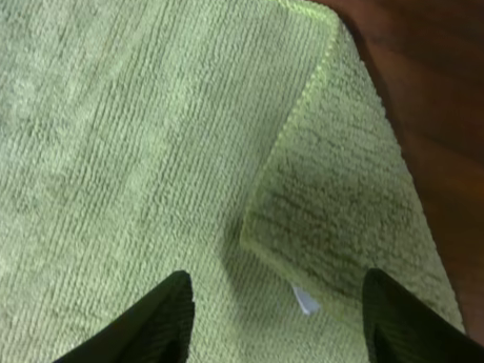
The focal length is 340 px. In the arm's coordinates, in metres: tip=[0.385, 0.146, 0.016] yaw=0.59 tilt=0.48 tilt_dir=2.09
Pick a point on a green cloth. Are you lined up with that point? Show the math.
Green cloth: at (165, 130)
Going straight down, the gripper lands at: (270, 274)
Error right in the image ≈ -0.037 m
Error up in the image ≈ 0.050 m
Image right, in the arm's axes = (cos(yaw), sin(yaw)) = (cos(0.59), sin(0.59)) = (0.831, 0.556)
Image up, in the arm's axes = (-sin(yaw), cos(yaw)) = (-0.556, 0.831)
Move = error right · image right + error up · image up = -0.037 · (0.831, 0.556) + 0.050 · (-0.556, 0.831) = (-0.059, 0.021) m
Goal = tip + move = (0.385, 0.146) + (-0.059, 0.021) = (0.326, 0.167) m
Length of the move = √((-0.059)² + 0.021²) = 0.063 m
Lined up (within 0.02 m)? 0.063 ≥ 0.02, so no
